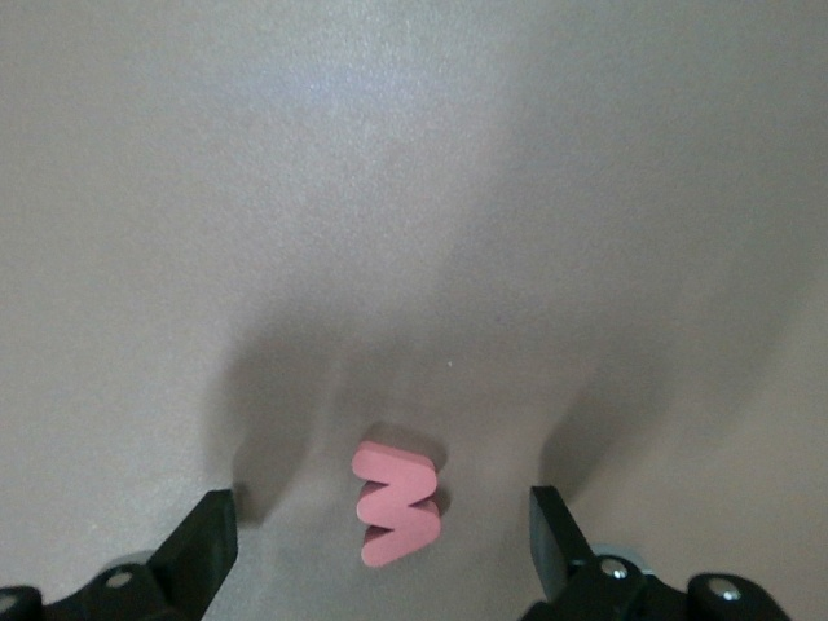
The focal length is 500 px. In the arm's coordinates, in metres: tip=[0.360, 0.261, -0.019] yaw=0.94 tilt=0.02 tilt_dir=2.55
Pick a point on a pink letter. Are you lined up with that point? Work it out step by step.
Pink letter: pixel (401, 478)
Spot straight below the gripper: (384, 494)
Gap right in the picture: about 0.006 m
Gap up in the picture: about 0.013 m
Picture right, in the arm's axes = (cos(yaw), sin(yaw)) = (cos(0.94), sin(0.94)) = (0.590, 0.808)
Picture up, in the arm's axes = (-sin(yaw), cos(yaw)) = (-0.808, 0.590)
Move = gap right * picture right + gap up * picture up = 0.006 * (0.590, 0.808) + 0.013 * (-0.808, 0.590) = (-0.007, 0.013) m
Target = tip + move = (0.360, 0.261) + (-0.007, 0.013) = (0.353, 0.274) m
Distance to move = sqrt((-0.007)^2 + 0.013^2) = 0.015 m
Lined up (within 0.02 m)? 0.015 < 0.02, so yes
